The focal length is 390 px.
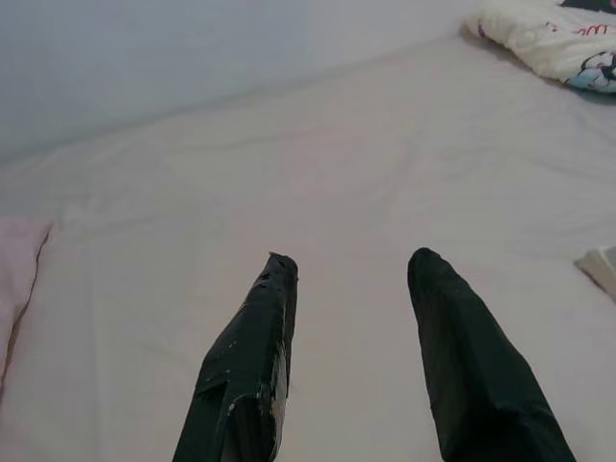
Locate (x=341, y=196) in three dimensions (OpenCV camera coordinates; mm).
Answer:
(45, -50, 599)

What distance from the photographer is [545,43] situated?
2.478ft

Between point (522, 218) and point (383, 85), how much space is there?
445 mm

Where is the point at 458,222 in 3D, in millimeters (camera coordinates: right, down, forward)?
(199, -10, 533)

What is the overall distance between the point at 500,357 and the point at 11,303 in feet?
1.987

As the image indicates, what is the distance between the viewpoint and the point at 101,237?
1.997ft

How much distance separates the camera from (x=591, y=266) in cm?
45.2

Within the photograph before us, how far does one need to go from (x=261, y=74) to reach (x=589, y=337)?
0.759 m

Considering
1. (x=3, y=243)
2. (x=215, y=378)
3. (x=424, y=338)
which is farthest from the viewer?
(x=3, y=243)

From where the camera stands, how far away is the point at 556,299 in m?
0.436

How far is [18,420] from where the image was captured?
420 mm

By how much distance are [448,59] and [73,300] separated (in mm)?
861

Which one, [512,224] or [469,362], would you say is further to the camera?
[512,224]

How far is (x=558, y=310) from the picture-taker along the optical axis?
0.426 meters

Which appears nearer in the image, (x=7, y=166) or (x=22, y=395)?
(x=22, y=395)

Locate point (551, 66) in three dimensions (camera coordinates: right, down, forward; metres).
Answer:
(0.453, -0.310, 0.741)

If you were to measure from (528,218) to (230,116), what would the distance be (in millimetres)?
592

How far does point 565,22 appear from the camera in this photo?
2.529ft

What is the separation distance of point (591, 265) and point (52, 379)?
636mm

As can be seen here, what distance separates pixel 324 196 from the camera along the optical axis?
60.3cm

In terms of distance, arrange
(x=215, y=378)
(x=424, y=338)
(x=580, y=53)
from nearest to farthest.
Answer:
(x=215, y=378) < (x=424, y=338) < (x=580, y=53)

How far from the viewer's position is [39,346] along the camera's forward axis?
0.482 meters

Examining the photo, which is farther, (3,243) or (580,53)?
(580,53)
